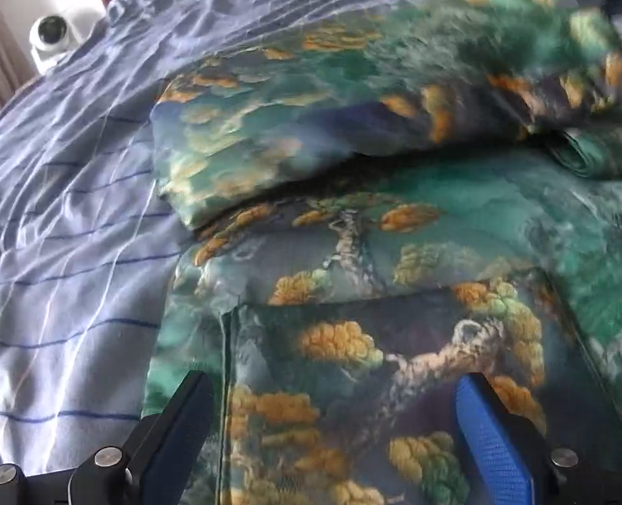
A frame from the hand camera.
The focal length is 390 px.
In this picture, how far from the camera is the spot at <364, 243>?
A: 3.2 cm
B: 7.0 cm
C: 15.1 cm
D: 32.7 cm
Answer: C
Let me know the depth of the spot at <282, 366>.
A: 18.8 cm
B: 11.7 cm
Answer: B
Depth order question: does the spot at <3, 277> come after the spot at <508, 419> going away from the camera?
A: No
B: Yes
Answer: B
So how far away from us is the spot at <54, 9> in this picture?
A: 685.2 cm
B: 144.6 cm
C: 314.8 cm
Answer: B
From the spot at <3, 277>, how far is the spot at <426, 349>?
A: 14.2 cm
B: 28.3 cm
Answer: B
Under 7 cm from the camera, the spot at <426, 349>?
A: No
B: Yes
Answer: A
From this vantage point, how far off is the spot at <487, 324>?
A: 5.7 cm
B: 11.6 cm
Answer: B
If I drew a straight line from the spot at <282, 366> to the spot at <508, 419>, how long would it be?
A: 3.2 cm
B: 6.7 cm
Answer: B
